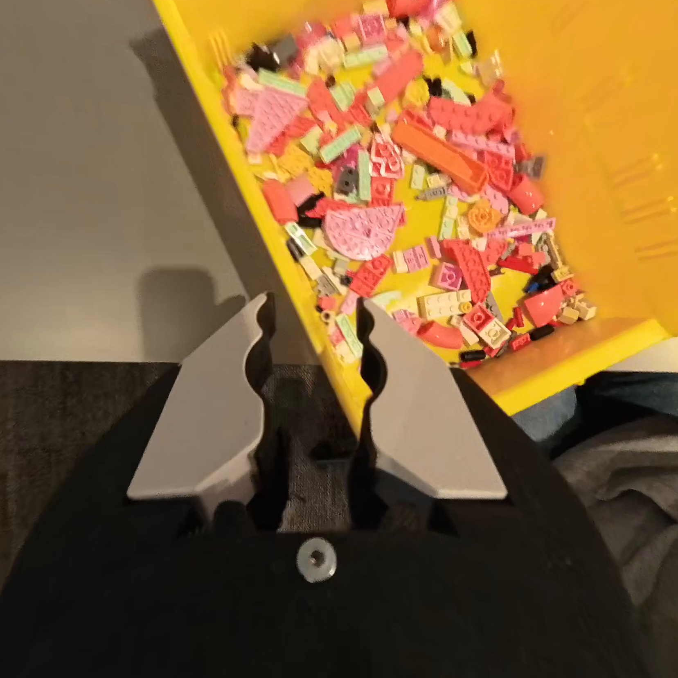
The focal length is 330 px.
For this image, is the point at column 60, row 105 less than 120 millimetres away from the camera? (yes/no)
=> no
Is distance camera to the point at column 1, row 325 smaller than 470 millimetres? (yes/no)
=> yes
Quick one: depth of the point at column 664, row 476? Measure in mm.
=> 296 millimetres
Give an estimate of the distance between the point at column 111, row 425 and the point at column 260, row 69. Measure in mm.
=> 967 millimetres
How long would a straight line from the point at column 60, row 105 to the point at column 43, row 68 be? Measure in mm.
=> 24 millimetres
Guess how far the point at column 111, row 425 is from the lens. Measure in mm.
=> 870 millimetres
